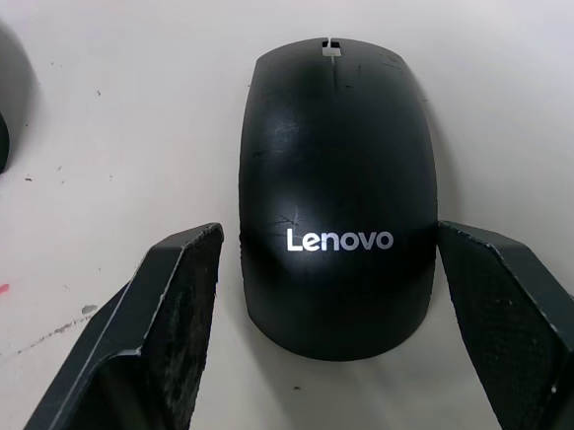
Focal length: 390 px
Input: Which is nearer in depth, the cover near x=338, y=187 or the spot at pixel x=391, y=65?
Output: The cover near x=338, y=187 is nearer the lens.
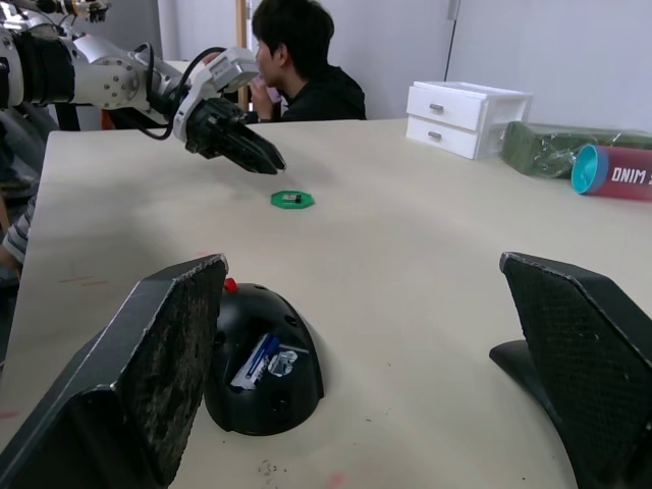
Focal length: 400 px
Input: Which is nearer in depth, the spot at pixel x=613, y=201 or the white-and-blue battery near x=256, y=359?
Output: The white-and-blue battery near x=256, y=359 is nearer the lens.
